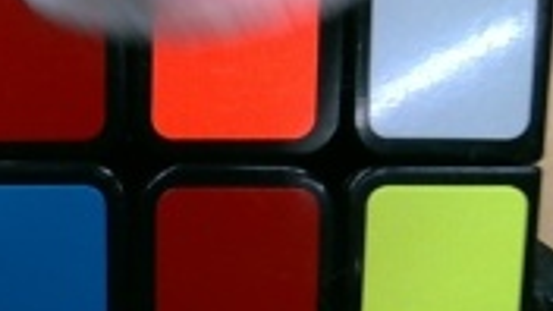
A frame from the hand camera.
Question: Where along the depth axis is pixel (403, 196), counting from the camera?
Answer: 7.2 centimetres.

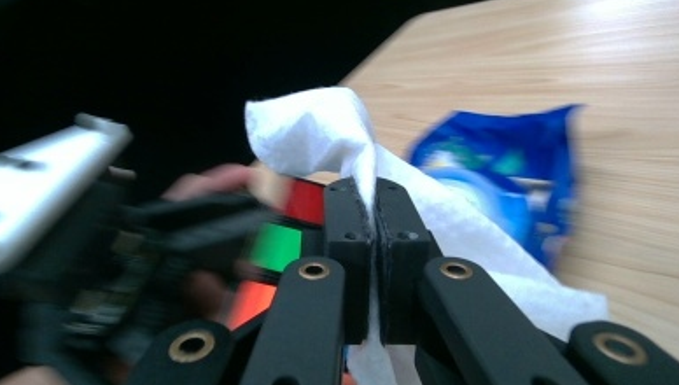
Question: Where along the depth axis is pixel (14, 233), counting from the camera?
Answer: 10.6 centimetres.

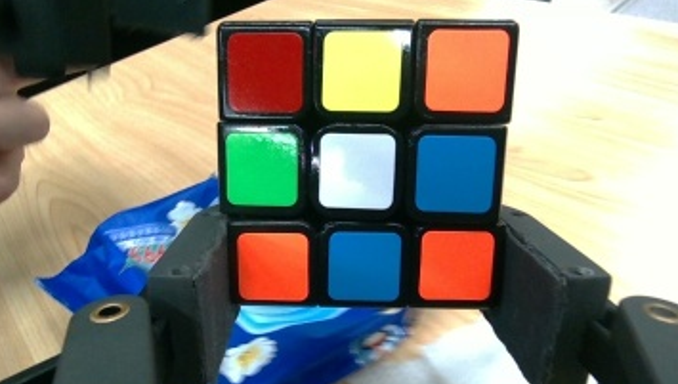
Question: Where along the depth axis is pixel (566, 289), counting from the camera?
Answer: 7.0 centimetres.

